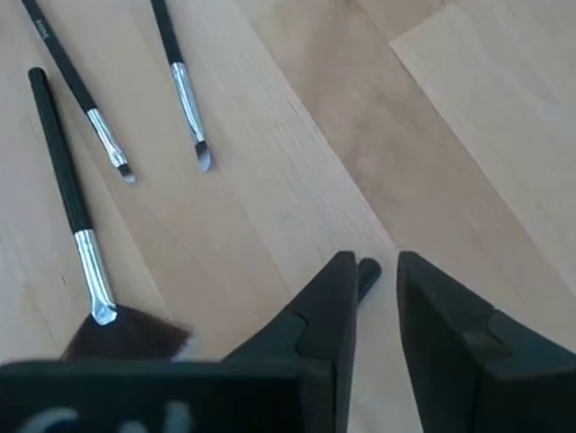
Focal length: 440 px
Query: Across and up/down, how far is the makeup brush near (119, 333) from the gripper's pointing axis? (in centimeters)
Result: Left by 9.9cm, then down by 5.5cm.
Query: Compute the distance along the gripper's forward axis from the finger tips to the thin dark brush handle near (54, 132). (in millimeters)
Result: 99mm.
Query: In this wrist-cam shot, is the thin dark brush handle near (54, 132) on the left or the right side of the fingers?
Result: Left.
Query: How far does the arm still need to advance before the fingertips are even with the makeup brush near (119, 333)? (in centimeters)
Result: 5.1cm.
